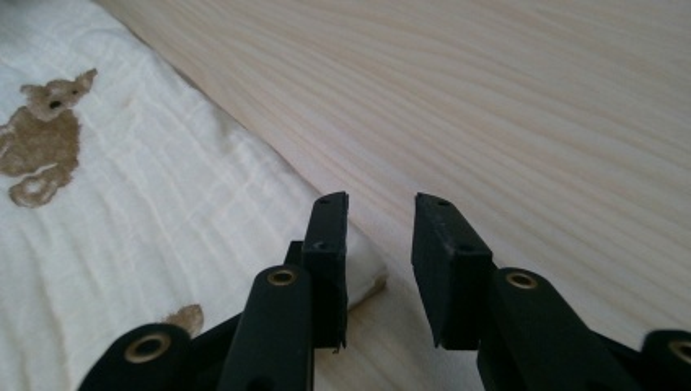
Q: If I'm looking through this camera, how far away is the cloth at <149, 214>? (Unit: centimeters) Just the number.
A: 14.9
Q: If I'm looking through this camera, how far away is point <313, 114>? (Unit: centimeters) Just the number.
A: 17.3
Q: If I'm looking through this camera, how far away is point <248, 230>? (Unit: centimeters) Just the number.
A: 14.2
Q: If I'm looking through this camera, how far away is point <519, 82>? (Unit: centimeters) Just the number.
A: 17.7
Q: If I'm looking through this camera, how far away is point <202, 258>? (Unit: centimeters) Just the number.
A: 13.7
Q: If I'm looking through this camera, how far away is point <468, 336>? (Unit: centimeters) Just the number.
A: 7.3
